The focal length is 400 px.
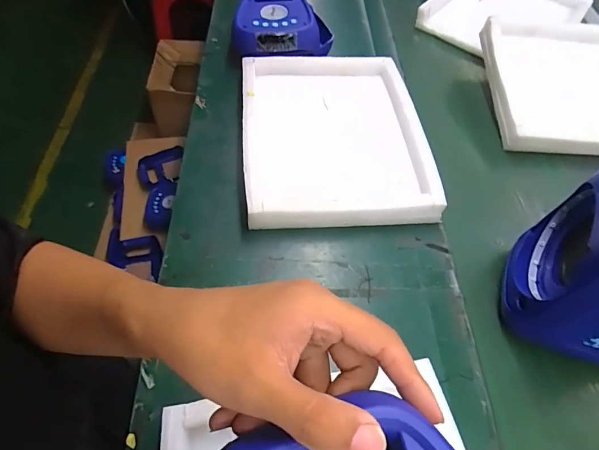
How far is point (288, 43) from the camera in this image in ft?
2.40

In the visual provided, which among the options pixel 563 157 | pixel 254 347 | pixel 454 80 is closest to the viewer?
pixel 254 347

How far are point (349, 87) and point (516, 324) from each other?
0.47 m

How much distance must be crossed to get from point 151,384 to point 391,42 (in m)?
0.83

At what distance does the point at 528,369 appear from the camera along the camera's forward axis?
53.3 centimetres

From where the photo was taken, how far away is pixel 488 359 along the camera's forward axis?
55.7cm

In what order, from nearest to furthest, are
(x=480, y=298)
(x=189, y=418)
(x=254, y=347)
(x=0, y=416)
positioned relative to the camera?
(x=254, y=347) → (x=0, y=416) → (x=189, y=418) → (x=480, y=298)

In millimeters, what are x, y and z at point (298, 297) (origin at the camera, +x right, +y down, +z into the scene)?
(-1, 38, 208)

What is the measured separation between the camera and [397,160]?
0.62 metres

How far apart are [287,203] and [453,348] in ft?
0.92

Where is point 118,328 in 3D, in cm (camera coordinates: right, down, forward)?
(-11.3, 6.4, 24.6)

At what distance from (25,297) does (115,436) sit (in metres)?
0.21

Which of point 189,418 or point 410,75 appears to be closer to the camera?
point 189,418

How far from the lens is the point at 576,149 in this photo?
0.69 m

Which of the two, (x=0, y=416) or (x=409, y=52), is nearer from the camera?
(x=0, y=416)

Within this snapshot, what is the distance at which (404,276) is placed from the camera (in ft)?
1.79

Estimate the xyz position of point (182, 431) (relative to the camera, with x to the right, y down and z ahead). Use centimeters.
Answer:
(-11.4, 20.1, 38.5)

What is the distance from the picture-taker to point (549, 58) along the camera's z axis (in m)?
0.80

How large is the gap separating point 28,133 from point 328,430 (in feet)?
6.45

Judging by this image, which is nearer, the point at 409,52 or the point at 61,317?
the point at 61,317

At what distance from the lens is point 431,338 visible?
1.645 feet

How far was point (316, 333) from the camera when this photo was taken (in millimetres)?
212

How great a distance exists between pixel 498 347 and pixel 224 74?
667 millimetres
